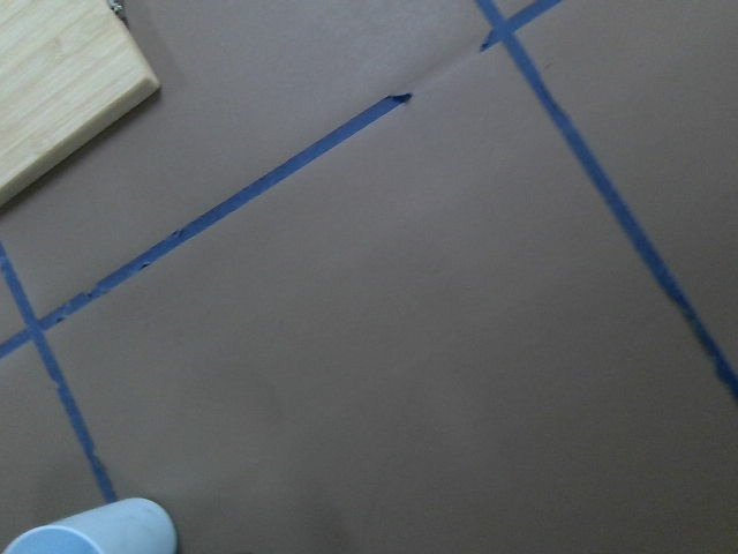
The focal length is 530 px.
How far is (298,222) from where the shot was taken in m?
0.37

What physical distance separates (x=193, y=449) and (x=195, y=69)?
0.27m

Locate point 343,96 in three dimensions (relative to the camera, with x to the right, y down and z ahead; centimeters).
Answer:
(-1.9, -12.4, 37.1)

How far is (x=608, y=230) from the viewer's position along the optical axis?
1.106 ft

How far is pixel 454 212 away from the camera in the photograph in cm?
35.3

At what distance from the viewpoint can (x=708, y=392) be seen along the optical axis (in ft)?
1.05

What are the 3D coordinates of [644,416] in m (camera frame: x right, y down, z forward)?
(0.167, 0.086, 0.326)

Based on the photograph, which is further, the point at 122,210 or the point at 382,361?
the point at 122,210

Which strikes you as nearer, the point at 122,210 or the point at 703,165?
the point at 703,165

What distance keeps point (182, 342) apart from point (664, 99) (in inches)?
14.11

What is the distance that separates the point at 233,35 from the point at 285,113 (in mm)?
73

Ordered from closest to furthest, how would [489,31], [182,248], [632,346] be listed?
[632,346], [489,31], [182,248]

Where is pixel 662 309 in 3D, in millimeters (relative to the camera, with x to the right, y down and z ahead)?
(180, 21, 329)

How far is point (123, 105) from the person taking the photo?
0.39 metres

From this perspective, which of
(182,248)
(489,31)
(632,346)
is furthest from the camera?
(182,248)

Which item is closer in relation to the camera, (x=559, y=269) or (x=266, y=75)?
(x=559, y=269)

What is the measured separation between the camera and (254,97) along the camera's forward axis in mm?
381

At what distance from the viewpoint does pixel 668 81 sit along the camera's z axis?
13.31 inches

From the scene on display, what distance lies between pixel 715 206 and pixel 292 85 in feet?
0.94

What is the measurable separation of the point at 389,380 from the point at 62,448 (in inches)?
9.61

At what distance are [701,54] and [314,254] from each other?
280 mm

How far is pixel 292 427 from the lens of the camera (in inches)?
14.17

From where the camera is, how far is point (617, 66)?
1.127 ft
